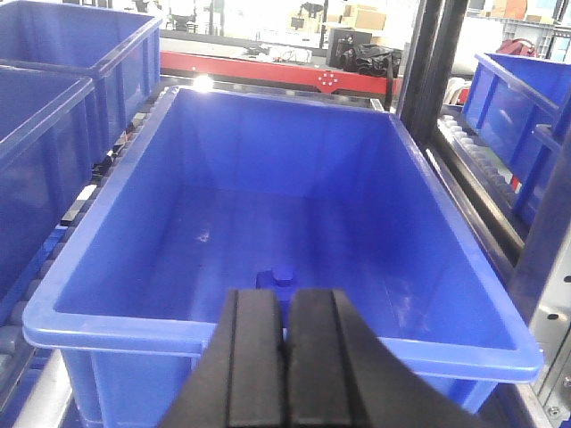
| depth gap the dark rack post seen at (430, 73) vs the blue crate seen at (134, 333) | 67.2 cm. |
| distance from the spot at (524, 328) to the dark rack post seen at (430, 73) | 74.3 cm. |
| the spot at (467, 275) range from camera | 39.3 cm. |
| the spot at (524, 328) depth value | 32.9 cm. |
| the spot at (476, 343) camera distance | 36.4 cm. |
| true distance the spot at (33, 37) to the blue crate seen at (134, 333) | 103.2 cm. |
